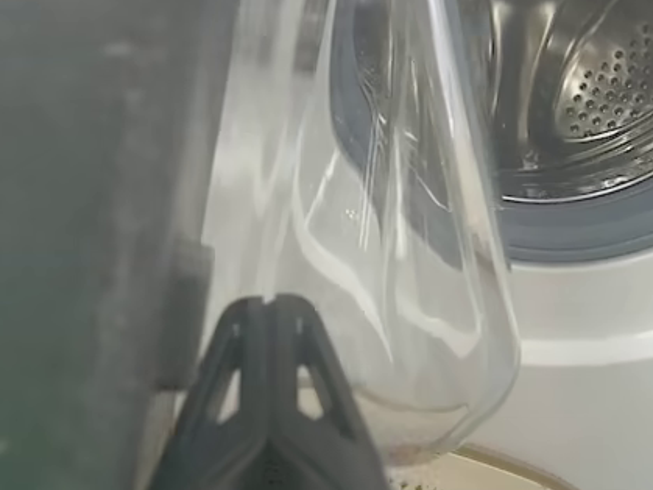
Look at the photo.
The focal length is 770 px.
| estimated depth of point x=582, y=100 (millimetres) | 524 |
| point x=524, y=108 camera depth (millimetres) | 534 |
| closer to viewer point x=607, y=412 vs point x=521, y=5 | point x=521, y=5 |
| distance from camera to point x=636, y=163 (millimetres) | 528 |
| point x=563, y=401 distance from viewpoint (millimetres) | 594 |
